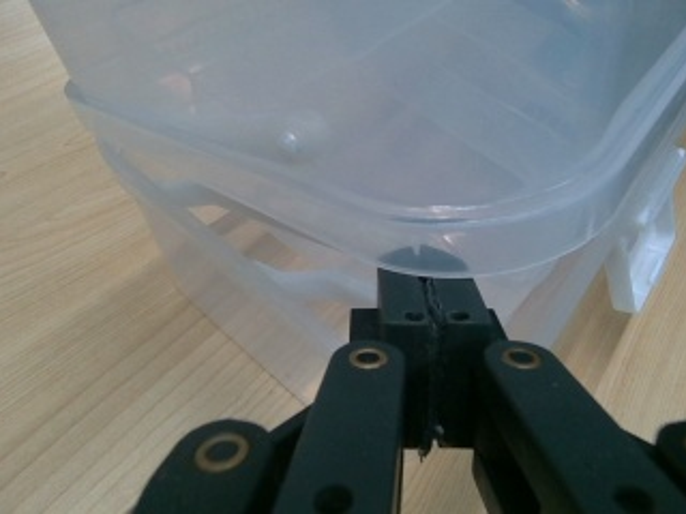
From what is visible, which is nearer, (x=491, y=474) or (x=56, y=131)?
(x=491, y=474)

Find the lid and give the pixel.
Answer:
[513, 230]

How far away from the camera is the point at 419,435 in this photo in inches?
3.26

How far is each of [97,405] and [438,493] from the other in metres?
0.16

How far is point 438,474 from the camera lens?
0.705 feet

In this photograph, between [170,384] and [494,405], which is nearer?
[494,405]

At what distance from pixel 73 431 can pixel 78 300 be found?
0.07 m

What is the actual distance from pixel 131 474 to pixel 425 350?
0.18 metres

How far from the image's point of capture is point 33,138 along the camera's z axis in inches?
12.29

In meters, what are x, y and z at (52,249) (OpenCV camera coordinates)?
(-0.161, -0.004, 0.266)

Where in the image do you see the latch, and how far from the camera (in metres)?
(650, 243), 0.225 metres

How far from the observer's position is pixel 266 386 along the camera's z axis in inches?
9.19

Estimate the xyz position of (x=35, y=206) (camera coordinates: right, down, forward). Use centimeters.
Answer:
(-18.0, -3.0, 28.2)

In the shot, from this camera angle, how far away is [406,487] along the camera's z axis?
0.21 metres

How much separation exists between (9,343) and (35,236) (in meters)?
0.07

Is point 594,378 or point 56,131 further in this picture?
point 56,131

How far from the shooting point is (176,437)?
0.22m

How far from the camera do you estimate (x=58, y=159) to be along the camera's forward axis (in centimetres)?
30.4

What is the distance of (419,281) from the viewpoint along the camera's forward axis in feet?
0.33
